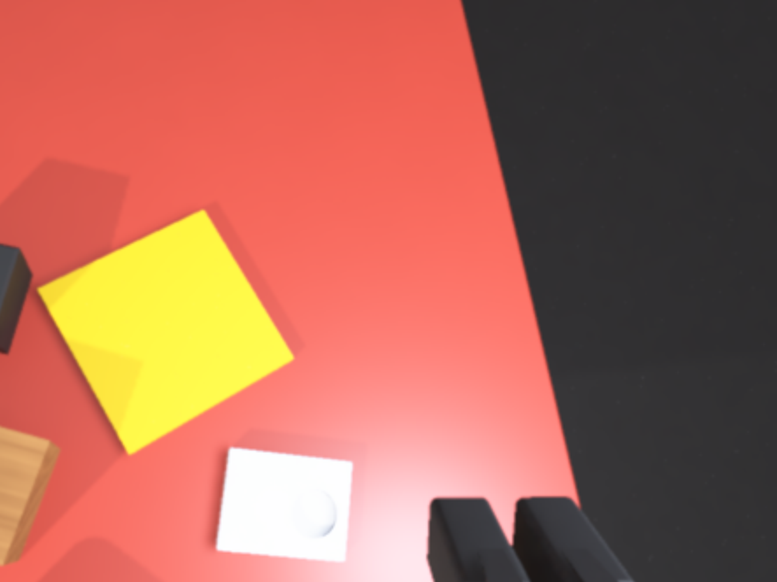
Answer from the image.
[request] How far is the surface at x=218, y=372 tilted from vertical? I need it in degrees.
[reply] Roughly 90°
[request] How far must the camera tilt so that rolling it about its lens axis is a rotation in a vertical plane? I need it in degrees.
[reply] Roughly 65°
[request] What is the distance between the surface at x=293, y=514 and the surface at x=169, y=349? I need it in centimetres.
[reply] Roughly 10.7 centimetres
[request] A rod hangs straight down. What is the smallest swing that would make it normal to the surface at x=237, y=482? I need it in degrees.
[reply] Roughly 0°
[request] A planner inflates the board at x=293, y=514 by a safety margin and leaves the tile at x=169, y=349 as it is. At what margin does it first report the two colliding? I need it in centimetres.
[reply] Roughly 2.4 centimetres
